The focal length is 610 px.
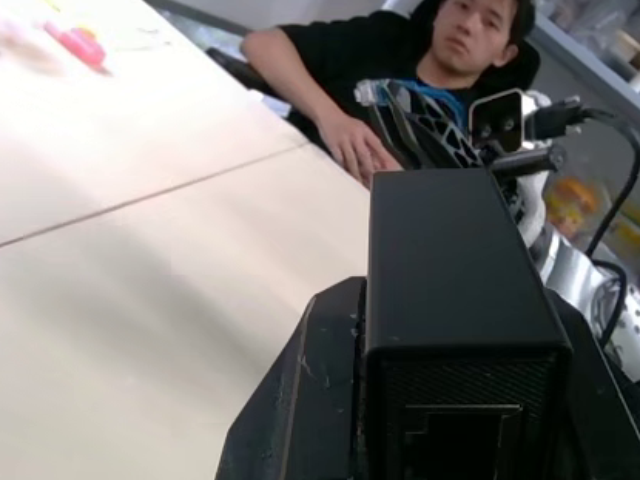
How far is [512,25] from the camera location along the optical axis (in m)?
1.073

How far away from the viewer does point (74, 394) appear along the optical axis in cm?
28.2

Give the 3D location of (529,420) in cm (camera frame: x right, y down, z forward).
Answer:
(2.2, 1.9, 6.1)

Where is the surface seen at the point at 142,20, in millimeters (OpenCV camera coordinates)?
(-231, -287, 826)

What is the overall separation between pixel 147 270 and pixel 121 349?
3.03 inches

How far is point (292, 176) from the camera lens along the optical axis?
27.21 inches

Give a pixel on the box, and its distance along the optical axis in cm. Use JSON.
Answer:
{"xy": [460, 281], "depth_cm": 6.9}

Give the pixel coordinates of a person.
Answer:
(415, 51)

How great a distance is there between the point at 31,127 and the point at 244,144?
0.262 m

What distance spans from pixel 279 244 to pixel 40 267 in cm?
22.6

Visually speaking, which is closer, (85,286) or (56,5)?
(85,286)

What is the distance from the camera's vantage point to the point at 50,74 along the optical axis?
0.528 metres

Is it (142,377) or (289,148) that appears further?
(289,148)

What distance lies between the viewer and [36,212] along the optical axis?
371mm

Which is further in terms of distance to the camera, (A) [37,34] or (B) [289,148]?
(B) [289,148]

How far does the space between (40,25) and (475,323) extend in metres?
0.625

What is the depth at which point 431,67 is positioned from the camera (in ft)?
3.643

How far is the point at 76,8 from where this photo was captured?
2.227ft

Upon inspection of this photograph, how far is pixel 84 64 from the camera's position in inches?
23.09
